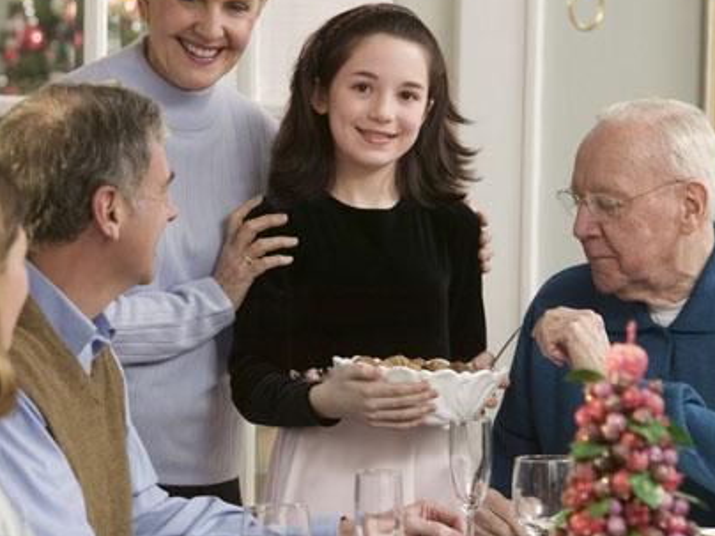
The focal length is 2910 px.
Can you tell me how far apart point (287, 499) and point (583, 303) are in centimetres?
58

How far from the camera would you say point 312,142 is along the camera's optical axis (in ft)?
16.1

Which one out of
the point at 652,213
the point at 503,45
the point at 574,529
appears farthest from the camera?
the point at 503,45

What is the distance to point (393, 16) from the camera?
4931mm

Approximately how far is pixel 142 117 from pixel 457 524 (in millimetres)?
659

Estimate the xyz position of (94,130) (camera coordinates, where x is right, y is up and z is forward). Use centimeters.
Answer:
(-33, 17, 367)

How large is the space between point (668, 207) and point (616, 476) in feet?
6.17

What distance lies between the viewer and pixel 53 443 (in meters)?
3.36

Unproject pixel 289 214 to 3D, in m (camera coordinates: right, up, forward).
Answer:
(-0.11, 0.09, 4.81)

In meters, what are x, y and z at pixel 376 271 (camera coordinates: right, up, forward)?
(0.03, -0.01, 4.76)

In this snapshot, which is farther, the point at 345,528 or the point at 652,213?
the point at 652,213

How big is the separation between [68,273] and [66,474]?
0.41 meters

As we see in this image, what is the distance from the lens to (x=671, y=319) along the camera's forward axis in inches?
180

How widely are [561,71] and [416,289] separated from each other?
138 centimetres

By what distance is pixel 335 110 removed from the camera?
483 cm

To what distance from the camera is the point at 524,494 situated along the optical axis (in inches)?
137

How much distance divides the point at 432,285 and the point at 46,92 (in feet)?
4.07

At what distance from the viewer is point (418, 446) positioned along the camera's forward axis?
4.69m

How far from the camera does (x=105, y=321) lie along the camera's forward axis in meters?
3.78

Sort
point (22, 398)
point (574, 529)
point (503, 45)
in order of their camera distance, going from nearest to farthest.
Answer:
point (574, 529) → point (22, 398) → point (503, 45)

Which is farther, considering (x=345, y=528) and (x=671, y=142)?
(x=671, y=142)

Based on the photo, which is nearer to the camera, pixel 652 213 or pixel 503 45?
pixel 652 213

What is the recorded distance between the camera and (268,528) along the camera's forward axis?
2841 millimetres
